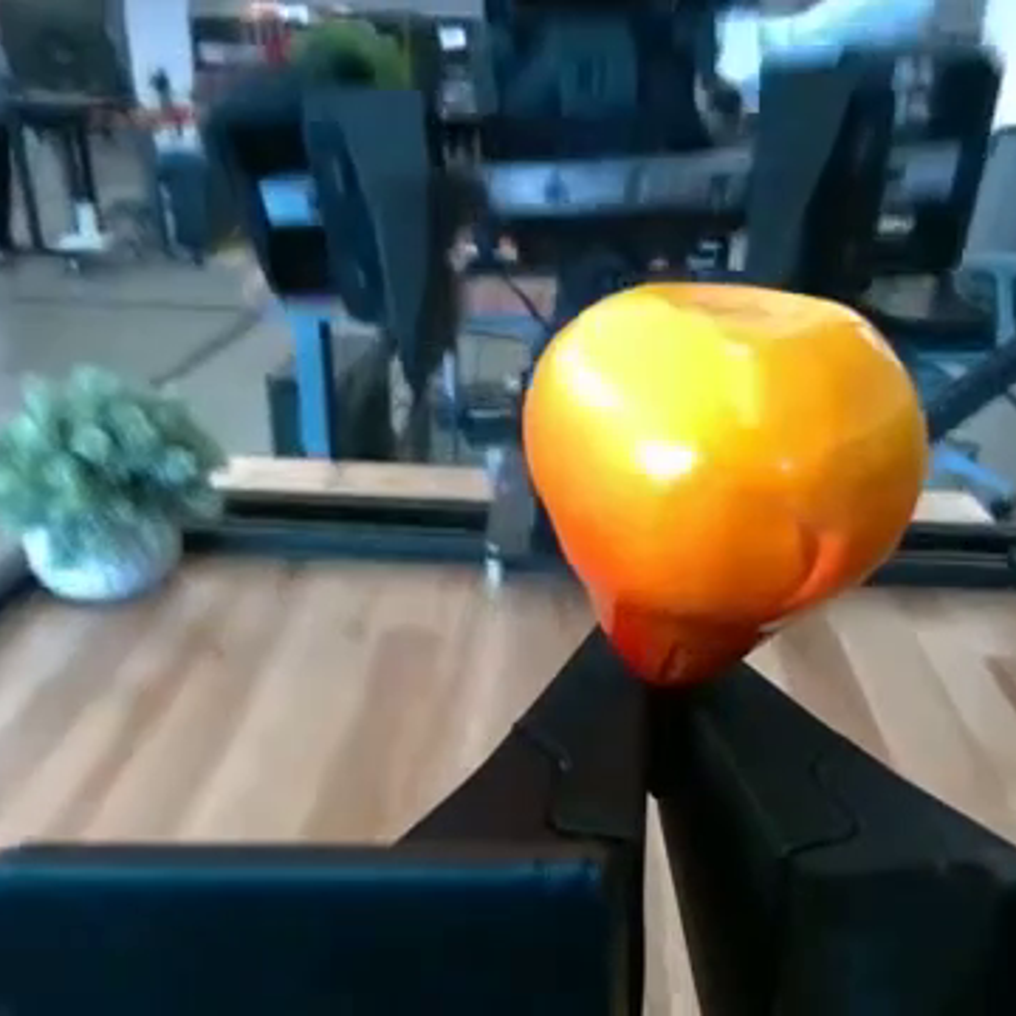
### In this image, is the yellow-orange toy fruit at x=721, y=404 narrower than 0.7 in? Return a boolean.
False

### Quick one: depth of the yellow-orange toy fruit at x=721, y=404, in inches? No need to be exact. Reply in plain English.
Measured from the camera, the yellow-orange toy fruit at x=721, y=404 is 3 in away.

